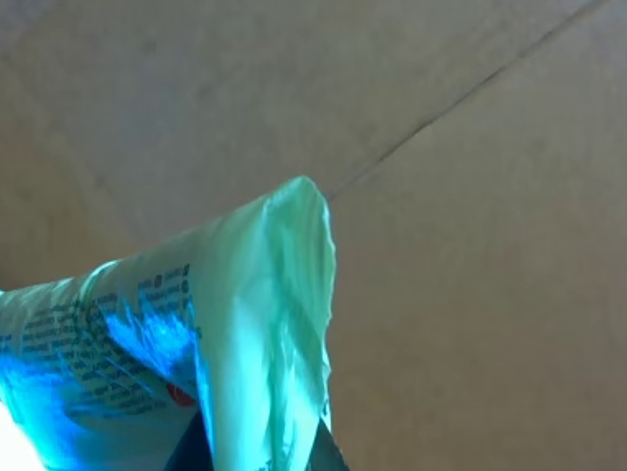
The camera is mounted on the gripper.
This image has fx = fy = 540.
Estimate the camera's range to pixel x=124, y=178. A rough figure will do. Close to 0.22m.
How far into the scene is pixel x=459, y=208, counting from the camera? A rough figure will do. The depth is 0.24m.
Distance from pixel x=613, y=404 to pixel x=124, y=178? A rough figure will do. The distance is about 0.28m.
which one closer to camera, pixel x=613, y=404 or pixel x=157, y=170? Going with pixel x=157, y=170.
Checking: how far is pixel x=341, y=12 from my camera right now? A rough figure will do. Roughly 0.20m.
Between pixel x=341, y=12 and pixel x=410, y=94, what's the distance? A rough figure will do. Roughly 0.04m.
what's the real distance pixel x=18, y=89 to pixel x=157, y=170
A rough figure will do. My estimate is 0.06m.
